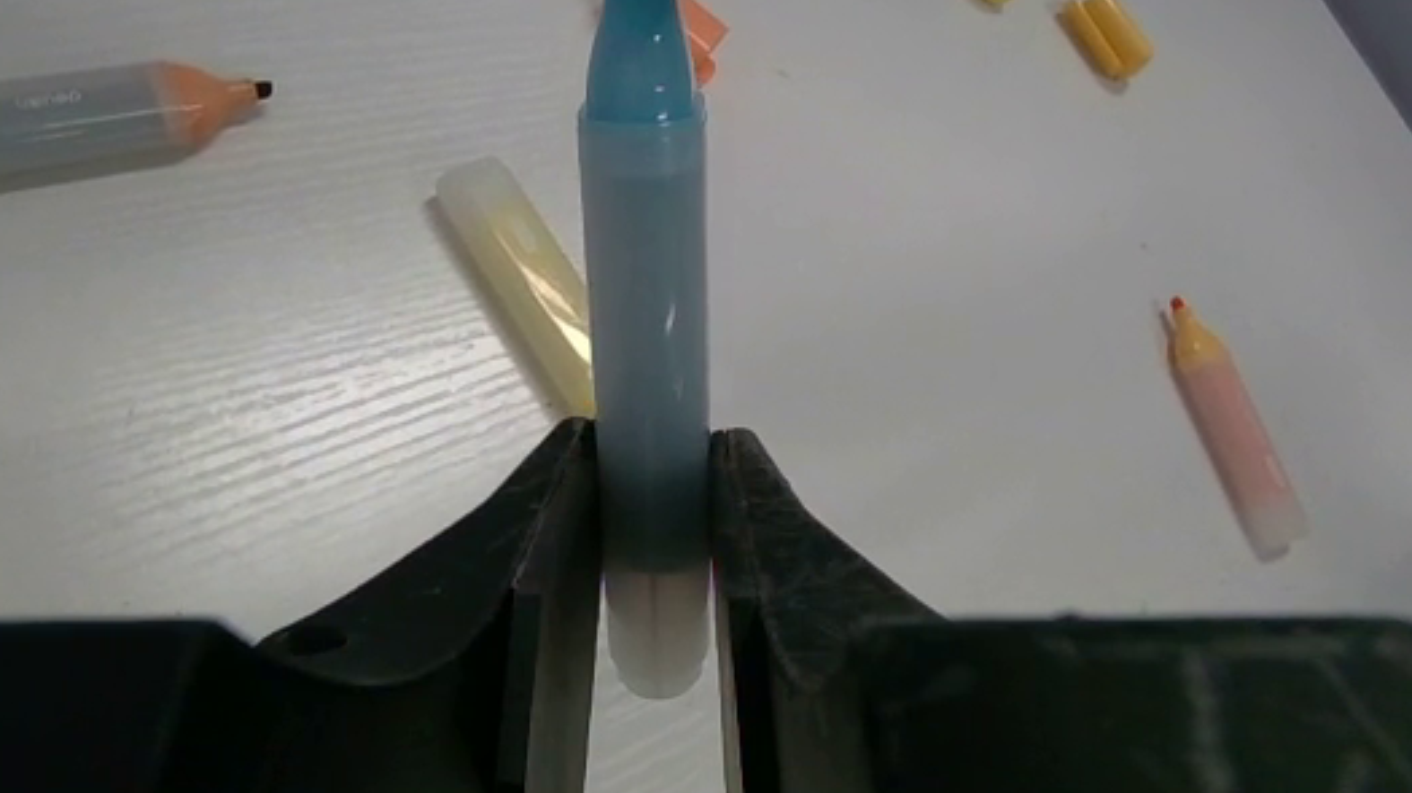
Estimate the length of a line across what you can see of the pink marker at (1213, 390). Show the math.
True size ≈ 10.5 cm
Opposite edges: (1172, 301), (1287, 550)
Size in pixels = √((1287 − 1172)² + (550 − 301)²) = 274 px
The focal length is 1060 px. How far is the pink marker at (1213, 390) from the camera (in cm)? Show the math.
Distance from the camera = focal length × true size / size in pixels = 1060 × 10.5 / 274 = 40.6 cm
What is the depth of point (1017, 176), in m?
0.427
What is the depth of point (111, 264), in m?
0.256
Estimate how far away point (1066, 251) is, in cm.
42.1
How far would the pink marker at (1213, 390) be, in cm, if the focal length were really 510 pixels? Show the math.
Distance from the camera = focal length × true size / size in pixels = 510 × 10.5 / 274 = 19.5 cm
